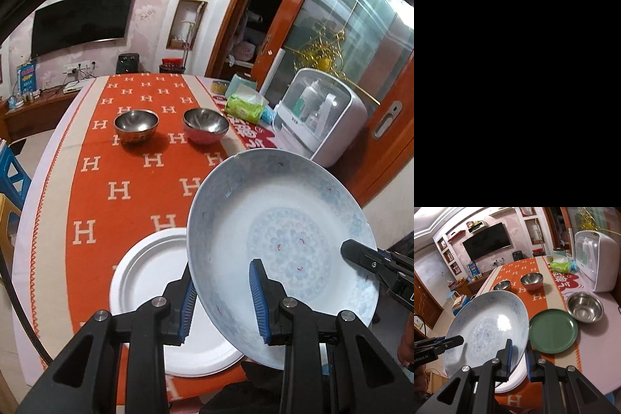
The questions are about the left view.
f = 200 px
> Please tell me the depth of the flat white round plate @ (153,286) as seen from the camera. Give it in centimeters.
Around 26.3 cm.
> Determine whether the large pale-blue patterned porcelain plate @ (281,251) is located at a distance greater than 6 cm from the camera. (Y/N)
Y
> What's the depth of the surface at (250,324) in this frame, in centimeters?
That's 10.7 cm.
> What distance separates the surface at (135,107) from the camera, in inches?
Depth: 21.7 in.
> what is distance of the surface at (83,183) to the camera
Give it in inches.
It's roughly 13.5 in from the lens.
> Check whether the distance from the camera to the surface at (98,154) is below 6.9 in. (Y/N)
N
